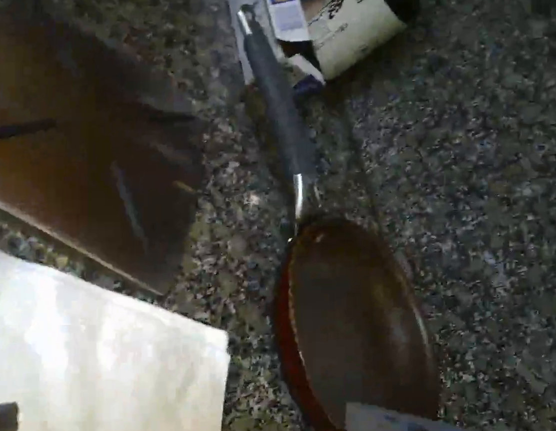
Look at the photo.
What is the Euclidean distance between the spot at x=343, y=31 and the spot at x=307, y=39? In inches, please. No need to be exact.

About 3in

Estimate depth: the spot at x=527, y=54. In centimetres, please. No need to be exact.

About 51cm

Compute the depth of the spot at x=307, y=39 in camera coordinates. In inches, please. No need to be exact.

About 18in

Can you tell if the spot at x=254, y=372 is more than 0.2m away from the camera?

Yes

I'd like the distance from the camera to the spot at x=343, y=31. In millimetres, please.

About 529mm

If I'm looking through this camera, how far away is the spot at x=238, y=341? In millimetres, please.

About 341mm

